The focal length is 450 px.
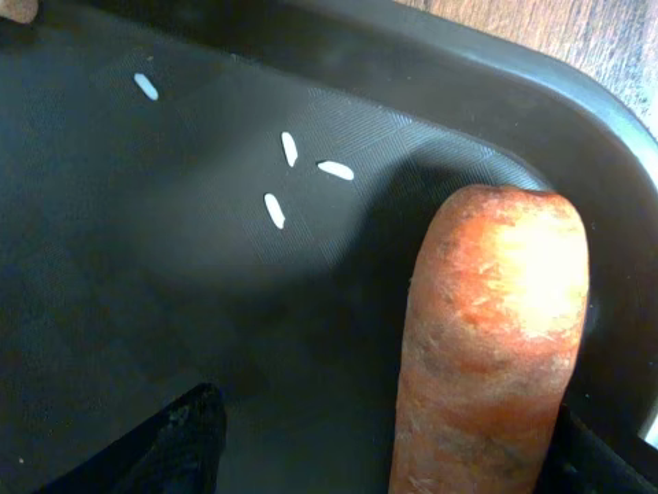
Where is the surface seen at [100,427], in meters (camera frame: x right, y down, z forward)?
(-0.054, 0.043, 0.111)

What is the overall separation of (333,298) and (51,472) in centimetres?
8.5

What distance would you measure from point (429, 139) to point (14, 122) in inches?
3.34

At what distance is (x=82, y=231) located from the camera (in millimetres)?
101

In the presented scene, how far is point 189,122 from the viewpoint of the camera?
0.092m

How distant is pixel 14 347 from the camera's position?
0.110 metres

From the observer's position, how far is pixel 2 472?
0.118 m

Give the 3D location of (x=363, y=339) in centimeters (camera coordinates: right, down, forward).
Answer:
(0.8, 2.0, 9.6)

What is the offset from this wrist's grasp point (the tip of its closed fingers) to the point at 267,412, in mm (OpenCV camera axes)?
(-23, 4, 8)

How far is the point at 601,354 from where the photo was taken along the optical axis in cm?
8.4

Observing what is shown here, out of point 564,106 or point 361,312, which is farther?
point 361,312

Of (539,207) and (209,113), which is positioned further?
(209,113)

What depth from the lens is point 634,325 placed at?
0.078 m

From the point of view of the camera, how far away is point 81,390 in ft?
0.359

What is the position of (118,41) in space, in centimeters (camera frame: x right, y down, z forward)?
(-4.0, -4.0, 9.1)

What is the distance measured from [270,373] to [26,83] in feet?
0.255

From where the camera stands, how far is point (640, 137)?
6.2 centimetres

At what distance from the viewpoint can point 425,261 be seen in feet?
0.241

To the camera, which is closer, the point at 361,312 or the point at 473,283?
the point at 473,283

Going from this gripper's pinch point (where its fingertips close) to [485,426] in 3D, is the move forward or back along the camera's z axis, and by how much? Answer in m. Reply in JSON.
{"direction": "back", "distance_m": 0.025}

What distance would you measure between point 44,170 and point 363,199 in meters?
0.067

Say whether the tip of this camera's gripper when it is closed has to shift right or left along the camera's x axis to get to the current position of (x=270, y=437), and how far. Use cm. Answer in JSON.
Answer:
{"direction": "left", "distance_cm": 2.2}

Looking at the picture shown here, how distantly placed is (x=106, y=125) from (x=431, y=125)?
0.065m

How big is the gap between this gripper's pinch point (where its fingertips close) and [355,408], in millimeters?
6

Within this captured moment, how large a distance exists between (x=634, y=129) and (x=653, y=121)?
24 millimetres
